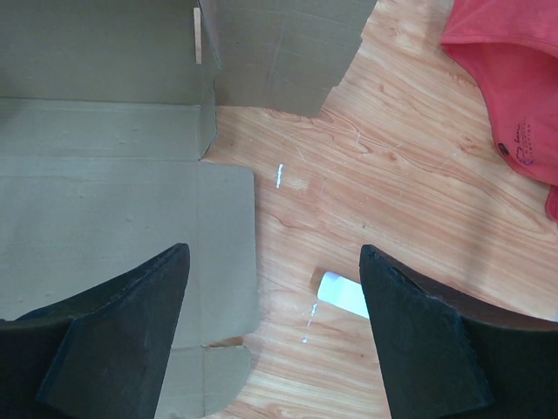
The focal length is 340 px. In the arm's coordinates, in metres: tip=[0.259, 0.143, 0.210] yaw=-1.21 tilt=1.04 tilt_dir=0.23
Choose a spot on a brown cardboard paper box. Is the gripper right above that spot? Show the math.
Brown cardboard paper box: pixel (107, 102)
Going straight down, the gripper lands at: (229, 257)
Error right in the picture: about -0.123 m
Error up in the picture: about 0.151 m
Picture right, in the arm's axes = (cos(yaw), sin(yaw)) = (cos(-1.21), sin(-1.21)) = (0.353, -0.936)
Picture up, in the arm's axes = (-sin(yaw), cos(yaw)) = (0.936, 0.353)
Move = error right * picture right + error up * picture up = -0.123 * (0.353, -0.936) + 0.151 * (0.936, 0.353) = (0.098, 0.168) m
New position = tip + move = (0.259, 0.143) + (0.098, 0.168) = (0.357, 0.311) m
Length of the move = sqrt(0.098^2 + 0.168^2) = 0.194 m
Lined up (within 0.02 m)? 0.194 >= 0.02, so no
